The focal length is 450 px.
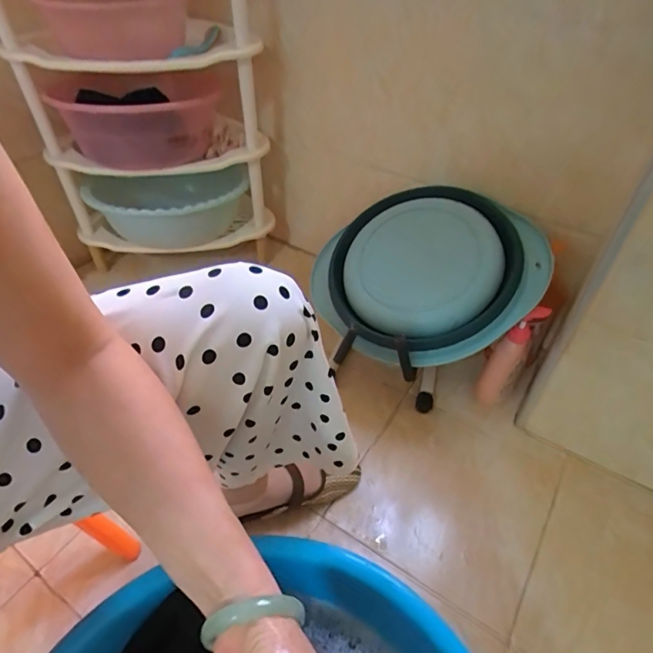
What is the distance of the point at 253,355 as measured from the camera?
1.198ft

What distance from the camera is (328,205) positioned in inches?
43.25

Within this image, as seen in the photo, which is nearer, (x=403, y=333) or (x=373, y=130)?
(x=403, y=333)

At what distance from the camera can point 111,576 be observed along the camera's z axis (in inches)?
25.83

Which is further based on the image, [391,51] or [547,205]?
[547,205]

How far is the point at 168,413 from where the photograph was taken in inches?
12.89

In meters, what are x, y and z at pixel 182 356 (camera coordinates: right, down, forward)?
(-0.112, 0.024, 0.352)

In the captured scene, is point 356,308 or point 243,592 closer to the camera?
point 243,592

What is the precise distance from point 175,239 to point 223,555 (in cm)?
92.8

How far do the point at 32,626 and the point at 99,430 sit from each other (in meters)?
0.51

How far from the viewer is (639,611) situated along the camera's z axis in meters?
0.61

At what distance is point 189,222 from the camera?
1.11 meters

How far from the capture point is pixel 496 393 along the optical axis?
2.779ft

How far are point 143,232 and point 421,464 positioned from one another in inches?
31.78

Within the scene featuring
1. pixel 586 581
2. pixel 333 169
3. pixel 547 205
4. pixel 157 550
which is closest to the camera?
pixel 157 550

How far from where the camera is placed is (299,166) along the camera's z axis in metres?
1.09

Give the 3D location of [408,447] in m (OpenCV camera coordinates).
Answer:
(0.149, 0.221, 0.824)

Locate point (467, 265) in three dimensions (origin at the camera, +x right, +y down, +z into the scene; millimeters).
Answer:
(242, -105, 775)

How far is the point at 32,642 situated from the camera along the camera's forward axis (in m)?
0.60

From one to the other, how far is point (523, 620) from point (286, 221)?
3.123ft

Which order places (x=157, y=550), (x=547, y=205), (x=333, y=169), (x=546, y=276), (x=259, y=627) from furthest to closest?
(x=333, y=169) > (x=547, y=205) > (x=546, y=276) > (x=157, y=550) > (x=259, y=627)

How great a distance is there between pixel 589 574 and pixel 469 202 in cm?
61.6

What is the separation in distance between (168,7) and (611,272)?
83.9 cm
